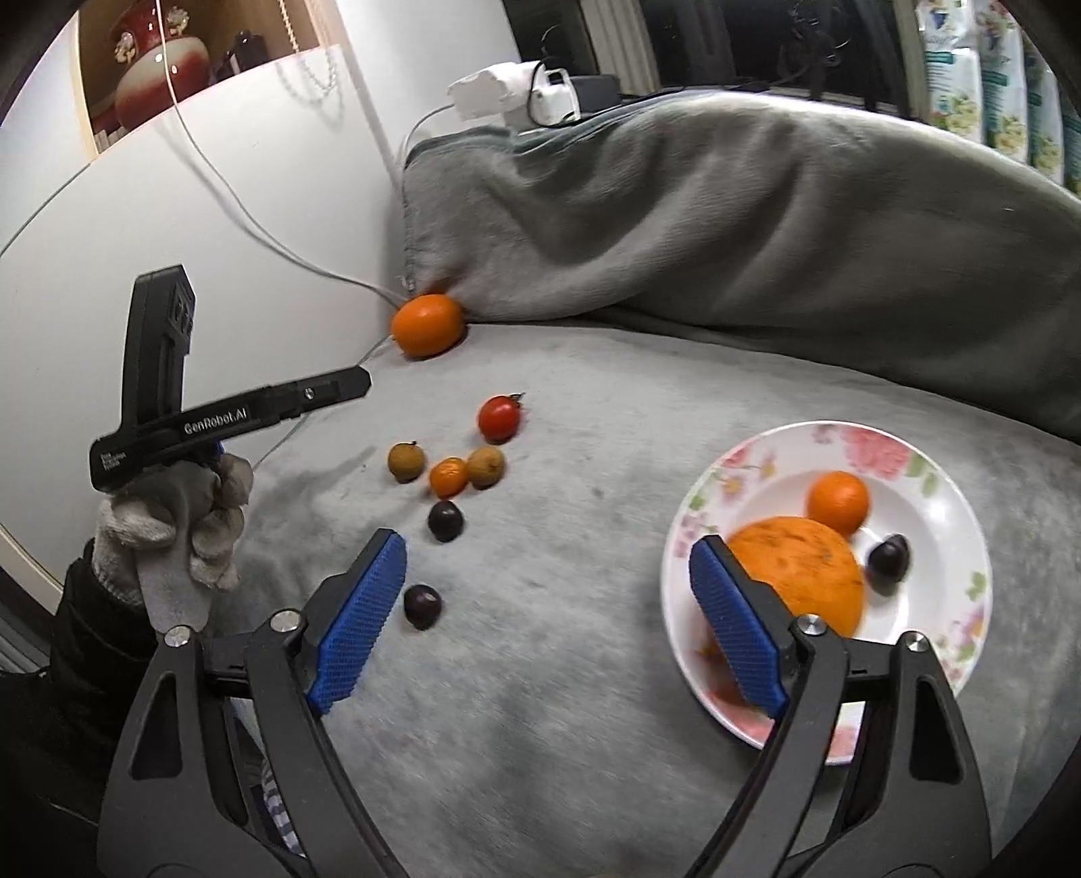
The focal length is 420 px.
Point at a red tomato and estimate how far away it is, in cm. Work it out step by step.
Location: (500, 416)
Edges: (477, 418), (520, 418)
Apparent span = 520 - 477 = 43 px
Actual span: about 3.2 cm
Depth = focal length * actual span / apparent span = 420 * 3.2 / 43 = 31.3 cm
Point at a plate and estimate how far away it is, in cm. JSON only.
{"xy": [786, 452], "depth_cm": 20.3}
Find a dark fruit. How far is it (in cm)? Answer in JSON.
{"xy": [422, 602], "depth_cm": 20.6}
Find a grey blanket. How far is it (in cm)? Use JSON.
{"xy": [538, 736], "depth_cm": 15.3}
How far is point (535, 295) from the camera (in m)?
0.388
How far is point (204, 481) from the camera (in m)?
0.176
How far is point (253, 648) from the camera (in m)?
0.059
